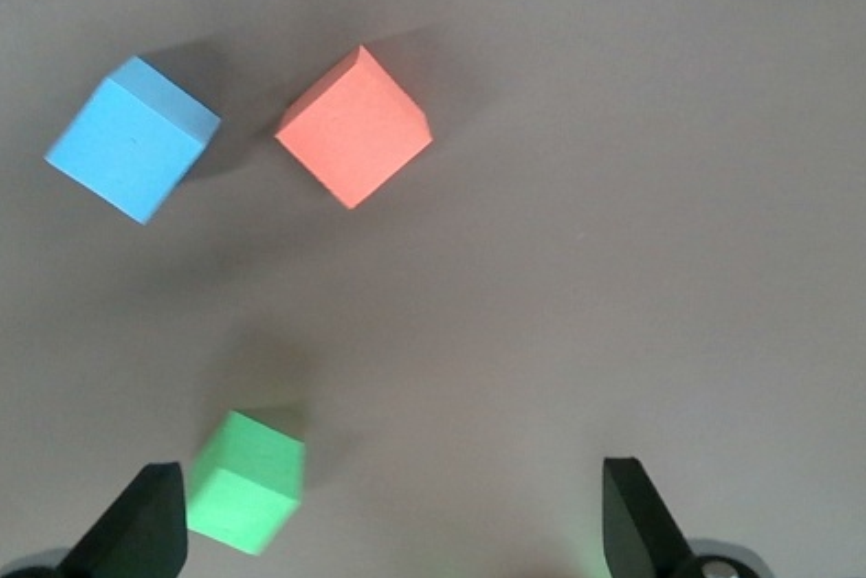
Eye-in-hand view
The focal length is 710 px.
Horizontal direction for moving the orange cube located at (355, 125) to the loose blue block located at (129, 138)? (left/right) Left
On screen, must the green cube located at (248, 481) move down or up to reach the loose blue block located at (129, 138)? Up
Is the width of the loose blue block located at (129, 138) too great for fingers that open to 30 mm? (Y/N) Y
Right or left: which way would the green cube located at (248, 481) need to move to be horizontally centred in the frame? Right
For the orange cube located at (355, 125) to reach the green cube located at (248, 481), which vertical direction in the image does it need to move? Down
